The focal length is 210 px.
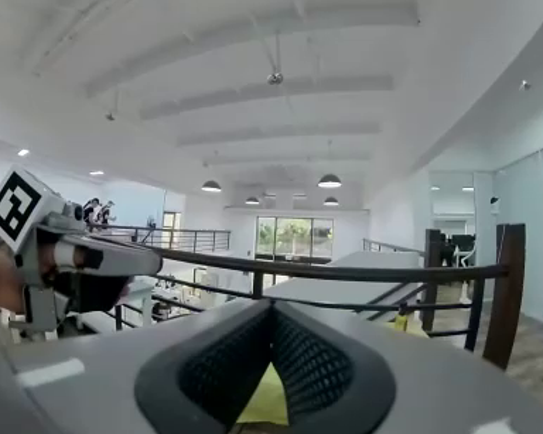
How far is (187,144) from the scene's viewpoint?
5.639m

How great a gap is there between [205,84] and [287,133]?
89.77 inches

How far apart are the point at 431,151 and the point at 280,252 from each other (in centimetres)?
551.9

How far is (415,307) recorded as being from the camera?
1.110 m

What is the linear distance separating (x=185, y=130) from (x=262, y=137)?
2088 mm

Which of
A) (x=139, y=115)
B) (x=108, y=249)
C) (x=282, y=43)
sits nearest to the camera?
(x=108, y=249)

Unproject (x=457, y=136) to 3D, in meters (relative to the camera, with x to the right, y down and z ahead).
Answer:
(1.845, -0.758, 1.605)

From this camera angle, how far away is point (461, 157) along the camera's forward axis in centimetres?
300.1

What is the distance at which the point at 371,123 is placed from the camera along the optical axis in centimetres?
448.0

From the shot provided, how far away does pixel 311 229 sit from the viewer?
688.2 cm

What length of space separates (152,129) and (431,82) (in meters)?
6.051

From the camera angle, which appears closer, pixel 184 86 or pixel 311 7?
pixel 311 7

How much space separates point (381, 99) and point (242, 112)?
2949 mm

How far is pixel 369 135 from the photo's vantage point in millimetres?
4714

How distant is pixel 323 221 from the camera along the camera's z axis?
268.91 inches

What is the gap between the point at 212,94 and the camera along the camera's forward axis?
3822mm

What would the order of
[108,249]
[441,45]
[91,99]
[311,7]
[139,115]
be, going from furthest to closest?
1. [139,115]
2. [91,99]
3. [311,7]
4. [441,45]
5. [108,249]

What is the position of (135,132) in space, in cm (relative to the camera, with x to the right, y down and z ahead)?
(-368.3, -220.9, 487.6)

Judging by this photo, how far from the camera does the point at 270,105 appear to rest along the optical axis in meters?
4.061

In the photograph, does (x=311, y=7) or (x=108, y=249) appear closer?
(x=108, y=249)

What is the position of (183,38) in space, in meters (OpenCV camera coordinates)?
(-1.300, -2.540, 2.338)

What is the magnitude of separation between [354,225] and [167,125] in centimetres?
625.9

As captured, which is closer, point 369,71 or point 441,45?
point 441,45
